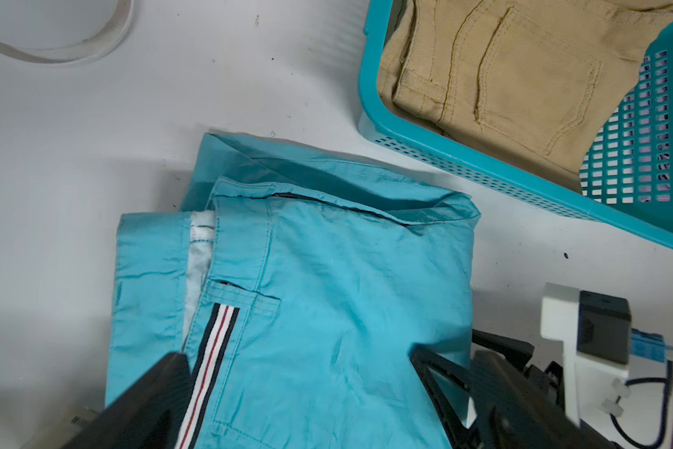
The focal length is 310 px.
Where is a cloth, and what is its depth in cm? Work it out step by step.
Location: (335, 283)
Edge pixels: (117, 295), (471, 321)
Span in pixels = √((471 − 117)² + (321 − 295)²) = 355 px
Physical span ≈ 27.1 cm
Distance from the camera = focal length × physical span / span in pixels = 310 × 27.1 / 355 = 23.7 cm
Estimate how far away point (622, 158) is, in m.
0.34
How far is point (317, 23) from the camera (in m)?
0.32
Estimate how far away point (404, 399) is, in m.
0.25
